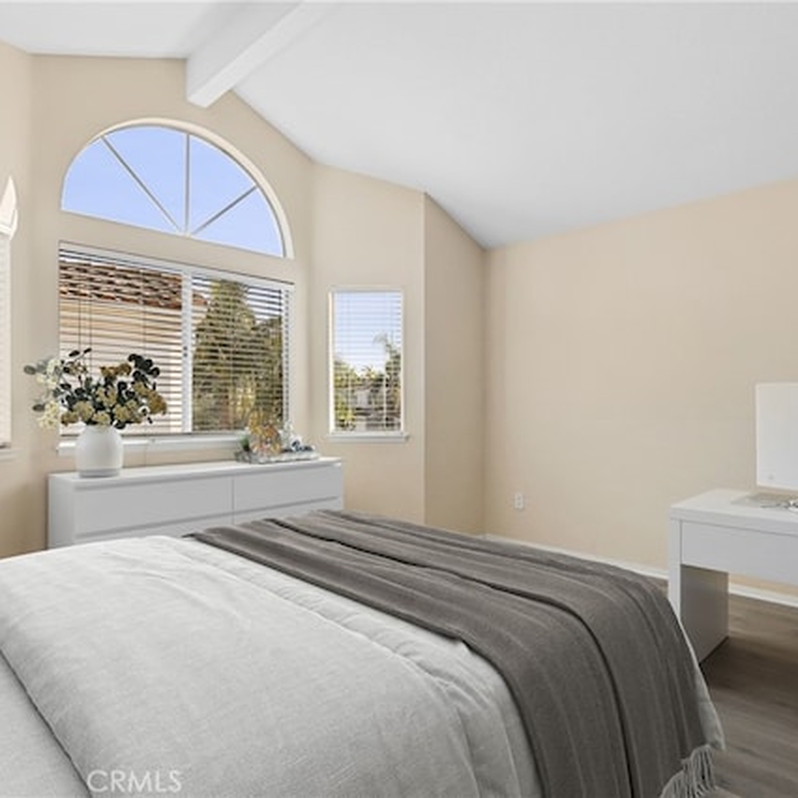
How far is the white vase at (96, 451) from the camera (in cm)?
302.3
